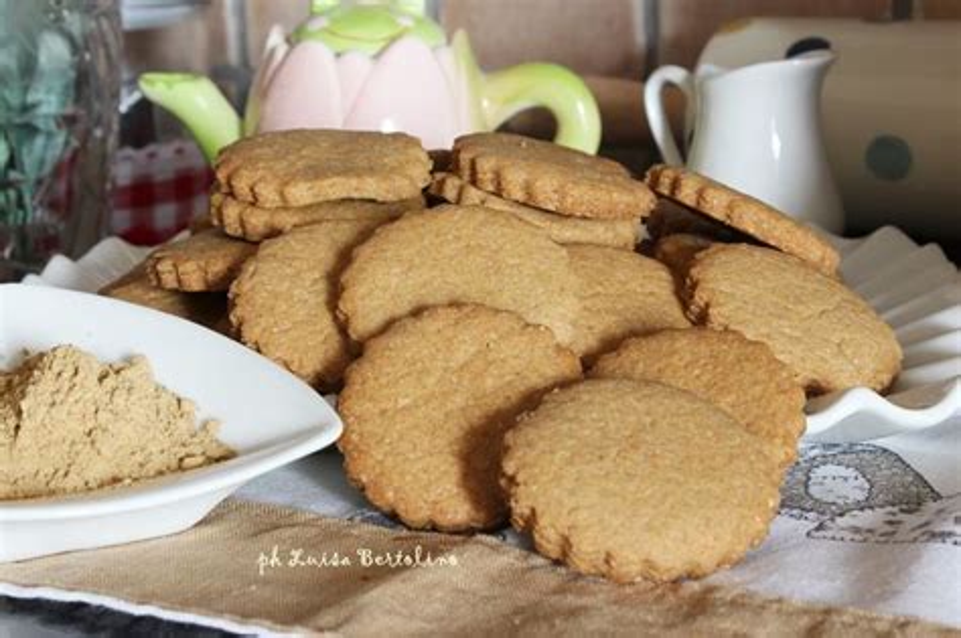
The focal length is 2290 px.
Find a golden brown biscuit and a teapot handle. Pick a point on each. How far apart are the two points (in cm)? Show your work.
Golden brown biscuit: pixel (637, 481), depth ~ 60.6 cm
Teapot handle: pixel (546, 96), depth ~ 85.1 cm
Difference in the image plane ~ 12.7 cm
Depth difference = 85.1 - 60.6 = 24.5 cm
Distance = sqrt(difference in the image plane**2 + depth difference**2) = sqrt(12.7**2 + 24.5**2) = 27.6 cm
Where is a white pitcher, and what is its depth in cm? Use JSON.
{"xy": [755, 132], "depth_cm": 86.1}
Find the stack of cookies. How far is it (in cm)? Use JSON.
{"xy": [536, 337], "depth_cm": 65.9}
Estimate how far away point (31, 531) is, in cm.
60.5
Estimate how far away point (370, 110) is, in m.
0.825
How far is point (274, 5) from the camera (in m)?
1.192
